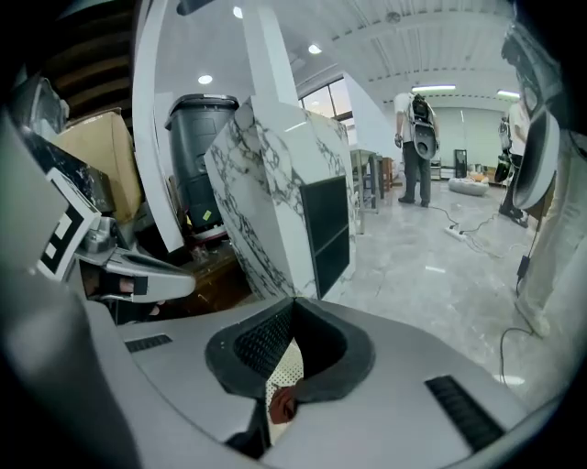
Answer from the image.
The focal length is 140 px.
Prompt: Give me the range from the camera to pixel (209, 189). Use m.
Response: 0.807 meters from the camera.

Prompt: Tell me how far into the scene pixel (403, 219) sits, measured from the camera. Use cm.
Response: 136.1 centimeters.

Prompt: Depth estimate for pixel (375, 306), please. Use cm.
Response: That's 56.6 centimeters.

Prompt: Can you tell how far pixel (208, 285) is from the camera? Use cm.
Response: Estimated at 61.0 centimeters.

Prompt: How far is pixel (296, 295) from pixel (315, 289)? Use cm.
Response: Straight line: 10.3 centimeters.

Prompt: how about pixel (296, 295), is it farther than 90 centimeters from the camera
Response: nope

